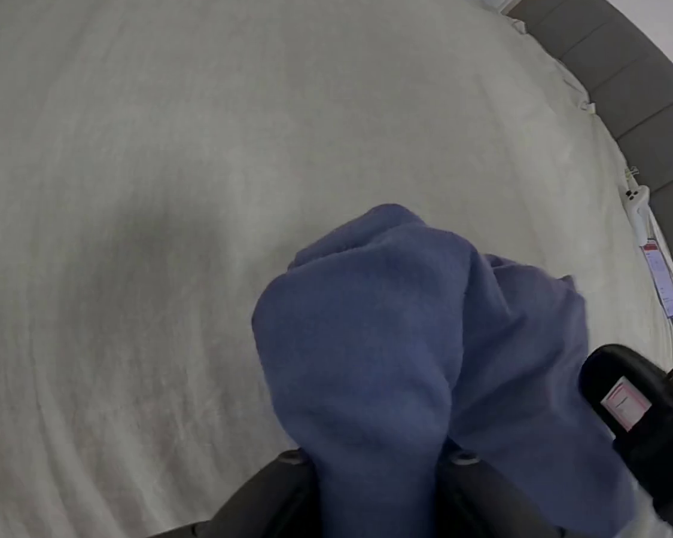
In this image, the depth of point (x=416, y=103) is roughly 24.9 centimeters.
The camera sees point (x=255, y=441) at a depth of 11.1 centimeters.
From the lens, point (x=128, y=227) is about 11.8 centimeters away.
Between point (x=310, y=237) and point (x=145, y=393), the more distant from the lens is point (x=310, y=237).
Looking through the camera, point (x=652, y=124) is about 48.8 centimeters away.
